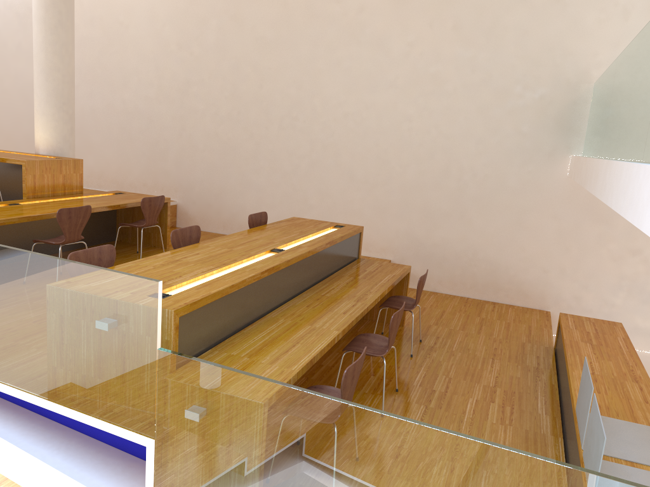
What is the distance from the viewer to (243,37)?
7242mm

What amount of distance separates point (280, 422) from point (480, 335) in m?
3.54

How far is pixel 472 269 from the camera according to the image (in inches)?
263

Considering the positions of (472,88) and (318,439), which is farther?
(472,88)

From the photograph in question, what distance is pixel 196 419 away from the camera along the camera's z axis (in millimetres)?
2524

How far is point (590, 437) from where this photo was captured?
262 cm

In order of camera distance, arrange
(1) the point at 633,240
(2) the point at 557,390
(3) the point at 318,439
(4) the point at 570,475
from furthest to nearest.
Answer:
(1) the point at 633,240
(2) the point at 557,390
(3) the point at 318,439
(4) the point at 570,475

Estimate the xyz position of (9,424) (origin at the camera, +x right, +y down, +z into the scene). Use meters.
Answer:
(-1.78, 1.02, 3.18)

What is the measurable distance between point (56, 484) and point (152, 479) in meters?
0.61

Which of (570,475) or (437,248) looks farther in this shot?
(437,248)

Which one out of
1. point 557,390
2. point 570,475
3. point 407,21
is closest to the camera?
point 570,475

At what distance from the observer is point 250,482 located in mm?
2447

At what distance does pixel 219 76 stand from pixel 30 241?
3240 millimetres

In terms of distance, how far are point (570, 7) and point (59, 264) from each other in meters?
5.64

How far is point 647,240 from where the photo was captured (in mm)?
6001

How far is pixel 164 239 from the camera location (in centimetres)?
658

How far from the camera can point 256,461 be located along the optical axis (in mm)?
2417

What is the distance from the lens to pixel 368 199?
7.00 meters

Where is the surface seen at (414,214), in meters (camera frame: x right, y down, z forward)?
(1.08, -0.36, 6.83)

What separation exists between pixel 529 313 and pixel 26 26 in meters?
8.14

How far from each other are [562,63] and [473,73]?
92 cm

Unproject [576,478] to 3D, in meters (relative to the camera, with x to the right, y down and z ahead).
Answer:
(0.83, 0.78, 1.87)

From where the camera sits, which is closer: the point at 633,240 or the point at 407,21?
the point at 633,240
